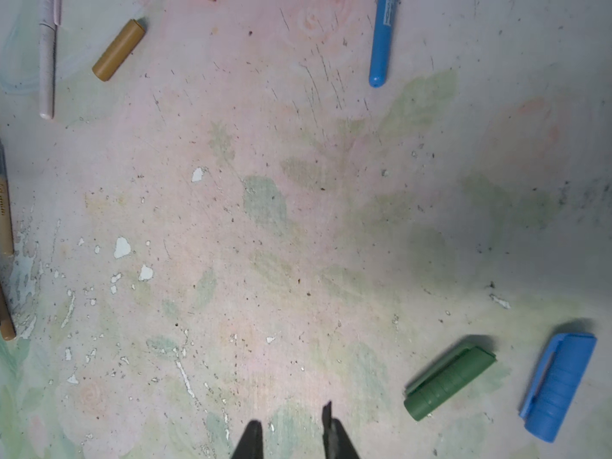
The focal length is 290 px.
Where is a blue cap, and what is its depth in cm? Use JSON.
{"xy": [550, 395], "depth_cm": 15.4}
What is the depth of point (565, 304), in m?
0.160
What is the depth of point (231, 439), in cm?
23.4
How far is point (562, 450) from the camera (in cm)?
16.2
